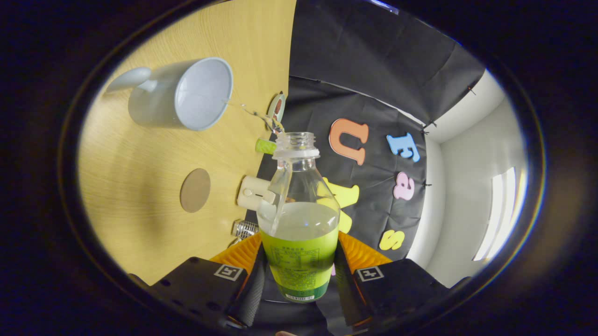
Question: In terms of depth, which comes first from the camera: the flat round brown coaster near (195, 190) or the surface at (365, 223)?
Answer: The flat round brown coaster near (195, 190).

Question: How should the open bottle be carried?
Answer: Upright and steady, so it doesn't spill.

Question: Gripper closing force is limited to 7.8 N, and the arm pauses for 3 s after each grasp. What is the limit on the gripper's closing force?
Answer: The closing force is limited to 7.8 N.

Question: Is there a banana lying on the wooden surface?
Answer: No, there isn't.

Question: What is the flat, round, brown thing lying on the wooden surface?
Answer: It looks like a coaster.

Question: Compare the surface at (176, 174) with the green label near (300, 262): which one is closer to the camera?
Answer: The green label near (300, 262).

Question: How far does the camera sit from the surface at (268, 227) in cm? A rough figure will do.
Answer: 9 cm.

